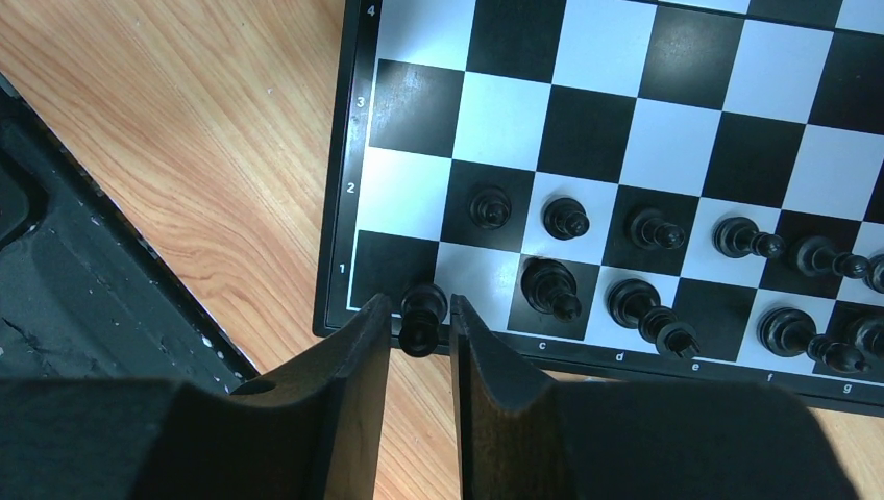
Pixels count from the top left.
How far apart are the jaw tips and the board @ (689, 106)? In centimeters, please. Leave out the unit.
12.0
